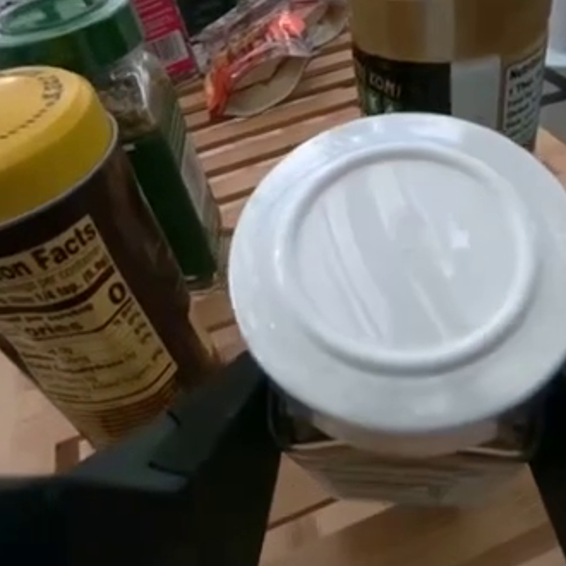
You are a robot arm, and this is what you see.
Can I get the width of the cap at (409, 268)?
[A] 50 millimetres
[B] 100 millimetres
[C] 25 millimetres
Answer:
A
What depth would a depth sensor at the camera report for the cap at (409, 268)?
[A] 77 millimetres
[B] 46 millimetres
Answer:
A
